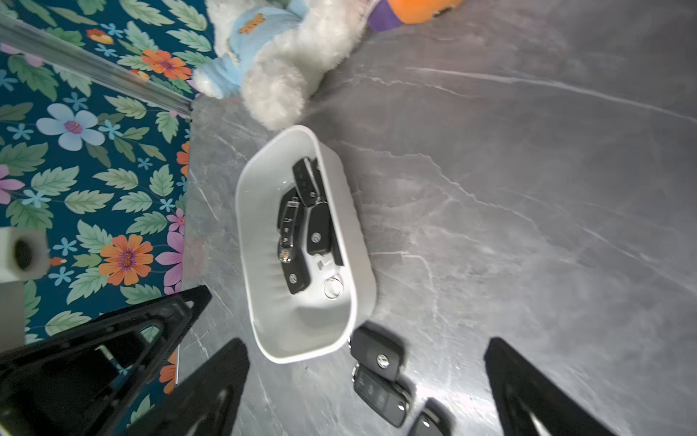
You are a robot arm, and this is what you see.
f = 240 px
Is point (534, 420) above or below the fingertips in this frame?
below
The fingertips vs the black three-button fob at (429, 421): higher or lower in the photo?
higher
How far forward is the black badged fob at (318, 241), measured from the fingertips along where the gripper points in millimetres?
196 mm
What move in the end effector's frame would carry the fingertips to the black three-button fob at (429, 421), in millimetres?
right by 67 mm, down by 177 mm, forward by 61 mm
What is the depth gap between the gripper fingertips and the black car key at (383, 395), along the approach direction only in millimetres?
85 mm
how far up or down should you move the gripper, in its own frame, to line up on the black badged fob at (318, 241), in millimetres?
down by 78 mm
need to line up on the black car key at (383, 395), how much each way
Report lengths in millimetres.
right by 27 mm, down by 182 mm
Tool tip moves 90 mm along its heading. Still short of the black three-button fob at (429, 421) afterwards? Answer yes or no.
no
